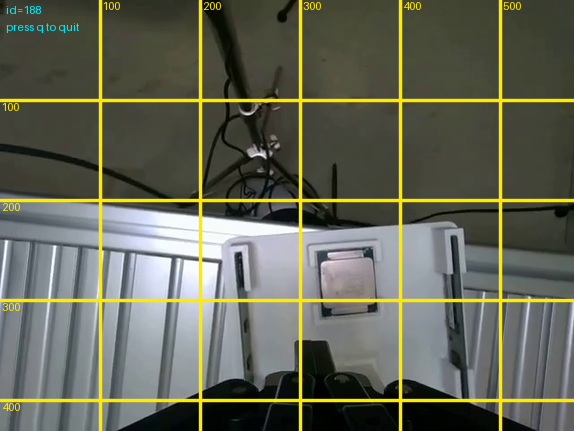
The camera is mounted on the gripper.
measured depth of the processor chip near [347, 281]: 11 in
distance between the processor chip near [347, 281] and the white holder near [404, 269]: 2 in
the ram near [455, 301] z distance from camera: 11 in
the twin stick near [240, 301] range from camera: 11 in
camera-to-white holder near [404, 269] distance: 11 in
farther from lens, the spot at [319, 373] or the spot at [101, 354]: The spot at [101, 354]
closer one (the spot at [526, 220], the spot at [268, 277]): The spot at [268, 277]
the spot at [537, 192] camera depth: 47 in
